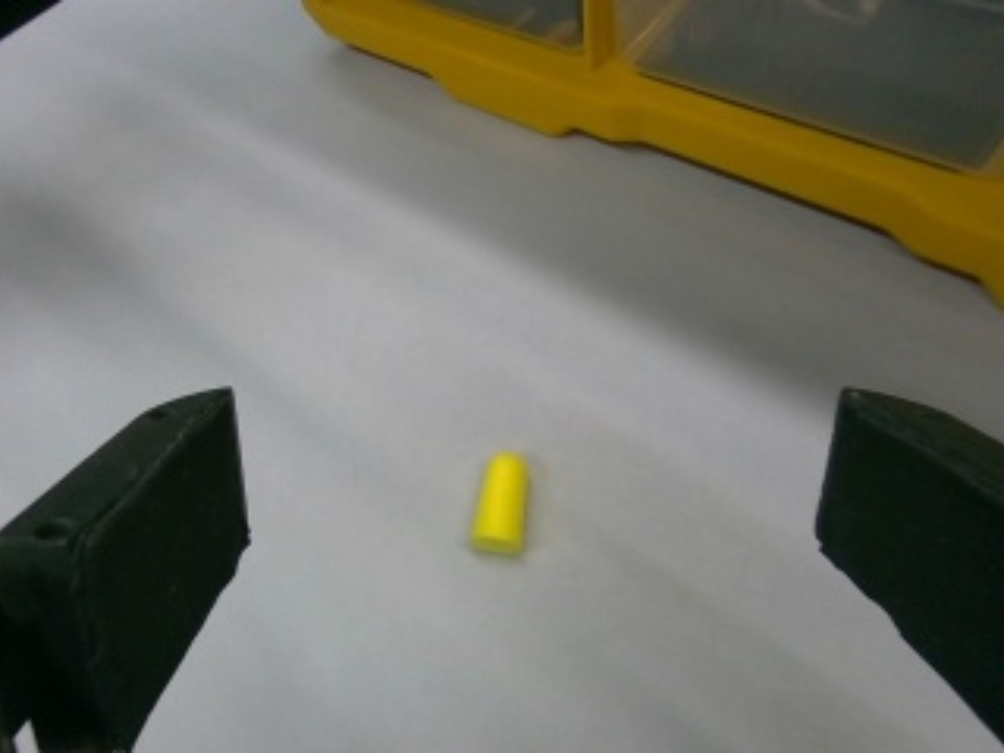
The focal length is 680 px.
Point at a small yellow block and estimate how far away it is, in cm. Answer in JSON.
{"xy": [500, 516], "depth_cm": 16.2}
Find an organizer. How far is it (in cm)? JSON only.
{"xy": [927, 114], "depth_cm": 16.5}
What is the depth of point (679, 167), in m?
0.218
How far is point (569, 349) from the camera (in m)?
0.192
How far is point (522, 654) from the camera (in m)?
0.153
